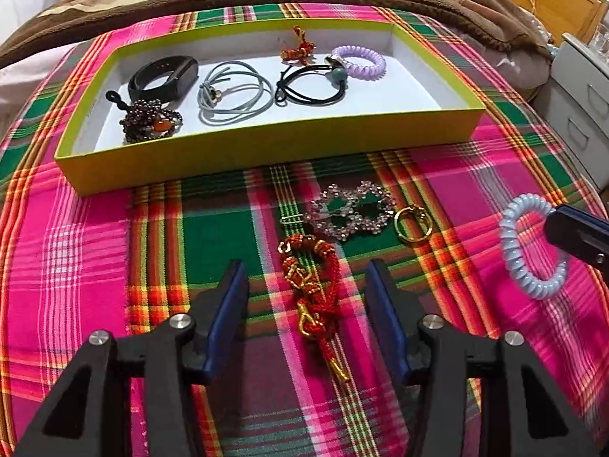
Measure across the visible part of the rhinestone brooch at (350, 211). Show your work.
Actual size ≈ 6.1 cm
Endpoints: (280, 218), (394, 207)
Apparent size = sqrt((394 - 280)^2 + (218 - 207)^2) = 115 px
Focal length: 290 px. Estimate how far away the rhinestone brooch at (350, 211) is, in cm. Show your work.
Depth = focal length * actual size / apparent size = 290 * 6.1 / 115 = 15.4 cm
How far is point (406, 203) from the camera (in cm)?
15.7
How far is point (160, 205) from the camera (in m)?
0.14
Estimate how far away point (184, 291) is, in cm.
11.8
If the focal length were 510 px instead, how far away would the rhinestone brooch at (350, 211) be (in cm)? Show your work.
Depth = focal length * actual size / apparent size = 510 * 6.1 / 115 = 27.1 cm
